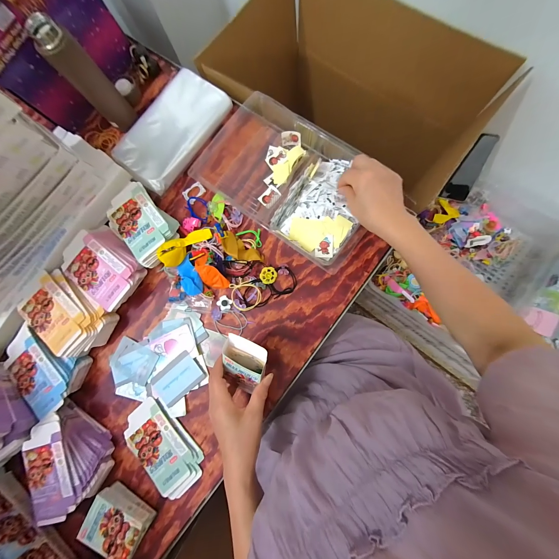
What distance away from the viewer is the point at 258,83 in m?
0.607

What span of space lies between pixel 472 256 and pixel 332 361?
566mm

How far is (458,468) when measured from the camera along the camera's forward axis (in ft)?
0.568

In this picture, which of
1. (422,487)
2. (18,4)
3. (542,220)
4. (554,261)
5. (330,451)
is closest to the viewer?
(422,487)

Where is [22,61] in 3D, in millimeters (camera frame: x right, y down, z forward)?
(-450, -382, 413)

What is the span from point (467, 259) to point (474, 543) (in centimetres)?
73.9

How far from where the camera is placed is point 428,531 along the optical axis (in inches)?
6.28

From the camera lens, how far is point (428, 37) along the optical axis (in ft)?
1.595

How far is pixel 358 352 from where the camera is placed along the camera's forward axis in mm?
460

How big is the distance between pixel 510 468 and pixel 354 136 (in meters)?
0.795

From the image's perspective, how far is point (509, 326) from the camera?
28.7cm

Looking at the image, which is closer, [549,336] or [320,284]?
[320,284]

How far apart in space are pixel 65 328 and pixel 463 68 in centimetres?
91.6

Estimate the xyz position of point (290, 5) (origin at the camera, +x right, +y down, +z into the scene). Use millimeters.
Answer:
(29, -690, 592)

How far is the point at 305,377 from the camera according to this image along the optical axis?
0.464m

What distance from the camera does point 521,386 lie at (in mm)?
196

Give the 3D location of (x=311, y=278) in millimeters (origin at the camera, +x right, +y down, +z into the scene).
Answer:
(60, -2, 446)

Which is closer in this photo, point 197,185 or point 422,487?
point 422,487

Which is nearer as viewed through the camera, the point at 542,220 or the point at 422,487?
the point at 422,487

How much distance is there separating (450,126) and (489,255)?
393mm

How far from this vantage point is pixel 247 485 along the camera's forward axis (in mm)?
303

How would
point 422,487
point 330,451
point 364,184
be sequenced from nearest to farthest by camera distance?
point 422,487 < point 330,451 < point 364,184

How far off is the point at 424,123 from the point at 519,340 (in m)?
0.536
